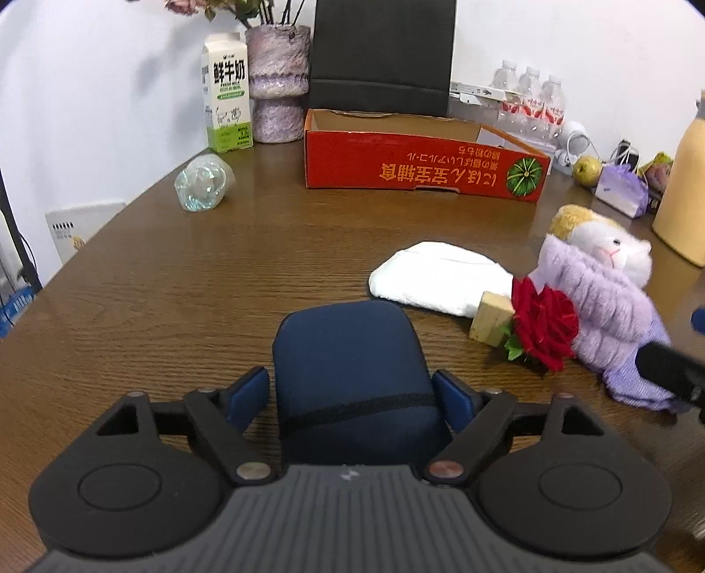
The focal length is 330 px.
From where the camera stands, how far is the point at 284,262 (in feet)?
0.83

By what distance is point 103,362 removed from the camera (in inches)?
6.38

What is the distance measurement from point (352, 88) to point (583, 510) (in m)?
0.63

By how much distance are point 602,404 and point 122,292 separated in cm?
35.0

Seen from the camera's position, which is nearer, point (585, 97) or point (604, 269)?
point (604, 269)

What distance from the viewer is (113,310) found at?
0.654 ft

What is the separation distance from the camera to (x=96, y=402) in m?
0.14

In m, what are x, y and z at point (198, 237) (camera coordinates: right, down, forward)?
(-0.143, -0.052, 0.281)

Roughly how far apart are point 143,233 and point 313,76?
0.42 metres

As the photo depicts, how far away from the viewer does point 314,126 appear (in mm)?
483

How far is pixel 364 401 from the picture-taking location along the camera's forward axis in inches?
4.75

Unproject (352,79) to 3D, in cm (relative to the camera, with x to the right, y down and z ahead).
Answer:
(0.2, -38.5, 50.4)

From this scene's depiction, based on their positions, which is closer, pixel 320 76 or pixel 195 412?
pixel 195 412

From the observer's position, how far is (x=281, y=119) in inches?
21.70

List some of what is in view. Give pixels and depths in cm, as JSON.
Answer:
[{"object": "dark blue padded fabric case", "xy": [353, 379], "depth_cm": 12.8}, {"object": "fuzzy lilac scarf", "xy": [595, 282], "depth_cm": 16.0}, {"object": "mottled purple vase", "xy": [278, 84], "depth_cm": 49.4}, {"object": "folded white cloth", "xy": [436, 278], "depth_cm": 21.9}, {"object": "green-and-white milk carton", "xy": [227, 95], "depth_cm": 47.5}, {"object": "small pale wooden block", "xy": [491, 320], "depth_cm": 17.8}]

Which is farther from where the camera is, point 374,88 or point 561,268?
point 374,88

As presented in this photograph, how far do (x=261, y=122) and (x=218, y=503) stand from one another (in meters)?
0.64

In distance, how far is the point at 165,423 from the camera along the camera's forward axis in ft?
0.28
